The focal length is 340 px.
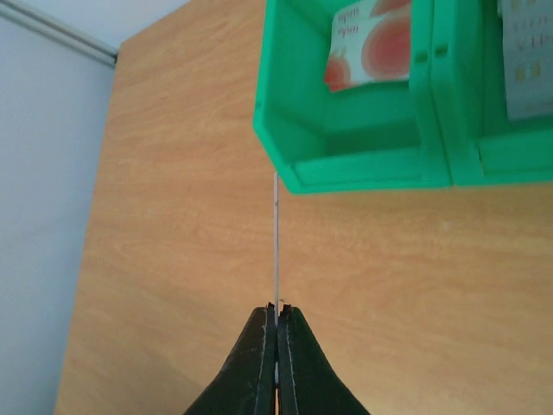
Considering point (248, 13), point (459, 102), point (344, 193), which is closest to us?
point (459, 102)

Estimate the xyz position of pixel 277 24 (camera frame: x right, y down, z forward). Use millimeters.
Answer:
(3, -134, 251)

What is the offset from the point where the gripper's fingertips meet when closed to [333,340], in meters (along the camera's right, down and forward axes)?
(0.045, 0.070, 0.166)

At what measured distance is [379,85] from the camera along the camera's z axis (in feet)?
0.877

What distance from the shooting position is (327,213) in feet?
0.929

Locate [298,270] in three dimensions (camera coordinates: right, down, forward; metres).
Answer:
(0.021, 0.056, 0.292)

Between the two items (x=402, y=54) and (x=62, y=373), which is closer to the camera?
(x=402, y=54)

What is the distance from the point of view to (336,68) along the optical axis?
0.942 ft

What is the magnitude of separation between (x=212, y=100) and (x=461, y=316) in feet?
1.124

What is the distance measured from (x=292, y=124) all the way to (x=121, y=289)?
0.367 meters

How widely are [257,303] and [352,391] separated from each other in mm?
111

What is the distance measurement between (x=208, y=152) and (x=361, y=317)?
253mm

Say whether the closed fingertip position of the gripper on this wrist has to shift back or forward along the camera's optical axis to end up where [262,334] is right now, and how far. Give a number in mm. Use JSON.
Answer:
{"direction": "back", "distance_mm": 19}

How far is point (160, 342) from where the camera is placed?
0.402 meters

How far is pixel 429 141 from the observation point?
7.23 inches

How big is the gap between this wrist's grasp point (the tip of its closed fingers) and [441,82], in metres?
0.140

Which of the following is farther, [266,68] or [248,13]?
[248,13]

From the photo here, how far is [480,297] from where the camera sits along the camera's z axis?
0.667ft

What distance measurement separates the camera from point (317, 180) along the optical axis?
0.828 feet

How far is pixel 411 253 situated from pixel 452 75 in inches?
4.75

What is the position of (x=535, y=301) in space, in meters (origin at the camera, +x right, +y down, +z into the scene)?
(0.145, 0.053, 0.187)

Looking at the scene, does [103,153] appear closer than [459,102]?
No

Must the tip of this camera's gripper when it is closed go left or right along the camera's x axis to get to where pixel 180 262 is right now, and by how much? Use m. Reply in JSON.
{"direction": "left", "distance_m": 0.112}

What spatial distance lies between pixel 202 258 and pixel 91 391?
11.99 inches

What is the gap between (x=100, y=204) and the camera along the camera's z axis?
57.2cm

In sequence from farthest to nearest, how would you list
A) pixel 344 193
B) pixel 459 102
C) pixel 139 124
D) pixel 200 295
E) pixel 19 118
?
pixel 19 118 > pixel 139 124 > pixel 200 295 > pixel 344 193 > pixel 459 102

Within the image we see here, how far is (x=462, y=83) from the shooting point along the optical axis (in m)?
0.169
